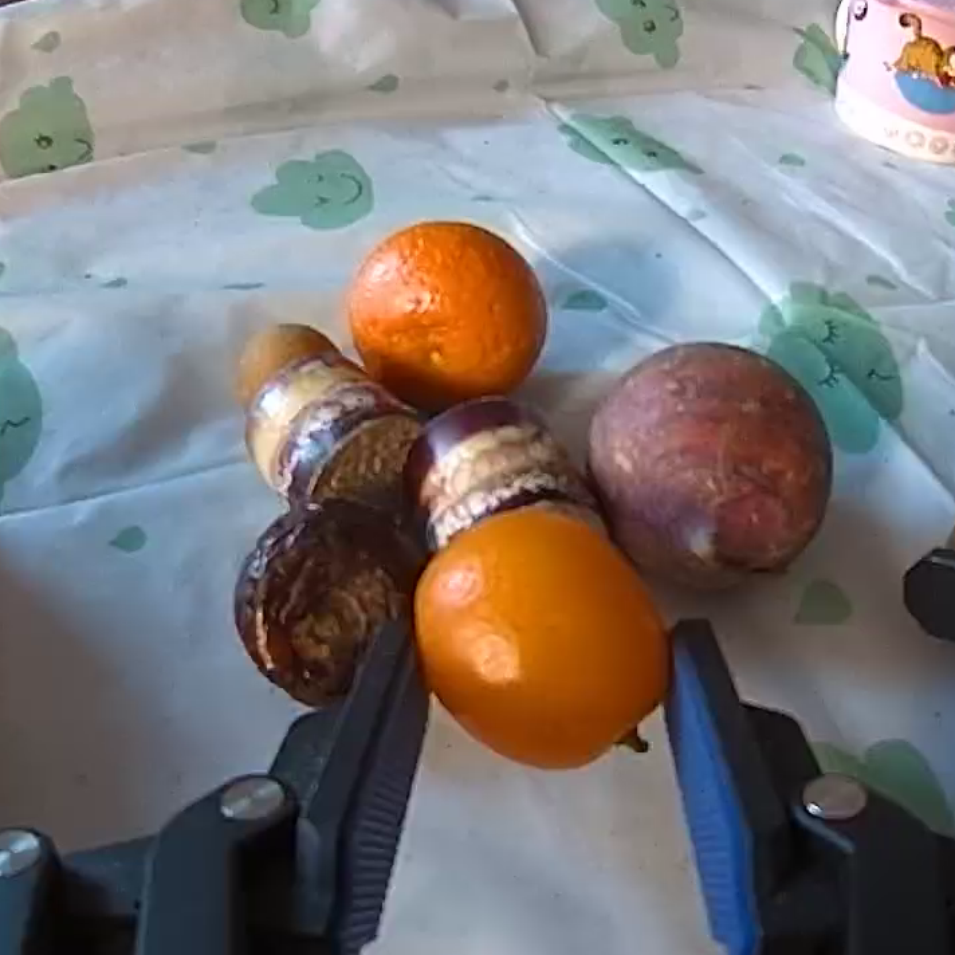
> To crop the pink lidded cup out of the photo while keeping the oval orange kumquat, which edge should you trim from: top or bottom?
top
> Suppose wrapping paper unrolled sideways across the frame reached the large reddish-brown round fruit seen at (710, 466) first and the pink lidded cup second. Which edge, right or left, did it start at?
left
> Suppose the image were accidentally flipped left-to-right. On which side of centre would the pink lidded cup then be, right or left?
left
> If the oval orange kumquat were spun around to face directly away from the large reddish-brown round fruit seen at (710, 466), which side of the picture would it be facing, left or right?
left
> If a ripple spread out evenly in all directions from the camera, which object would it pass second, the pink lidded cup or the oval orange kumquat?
the pink lidded cup
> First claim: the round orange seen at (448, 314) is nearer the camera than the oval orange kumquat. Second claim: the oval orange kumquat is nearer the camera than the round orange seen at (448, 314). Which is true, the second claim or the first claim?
the second claim
